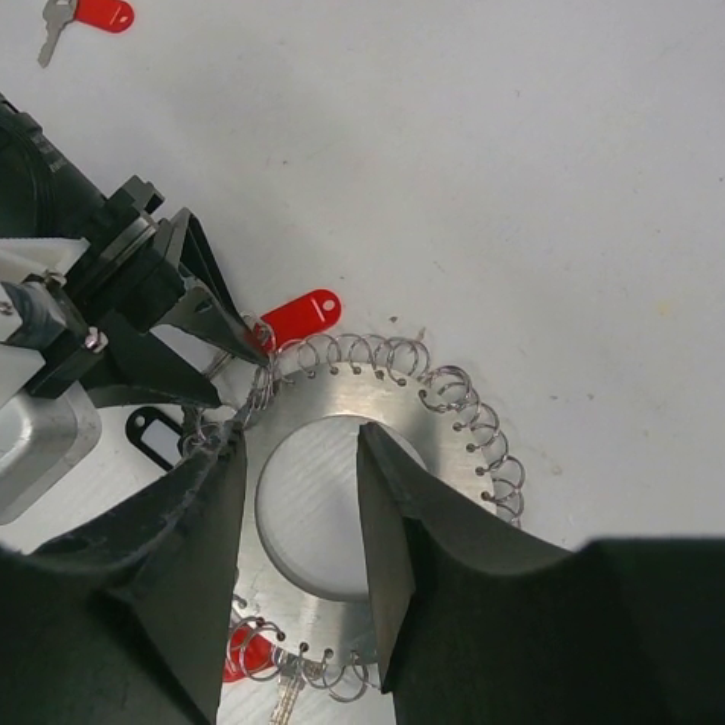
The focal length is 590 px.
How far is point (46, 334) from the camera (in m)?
0.12
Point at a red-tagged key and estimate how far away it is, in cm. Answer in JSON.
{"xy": [309, 314], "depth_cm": 30.8}
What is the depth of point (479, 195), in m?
0.31
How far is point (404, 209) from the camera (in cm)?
31.5
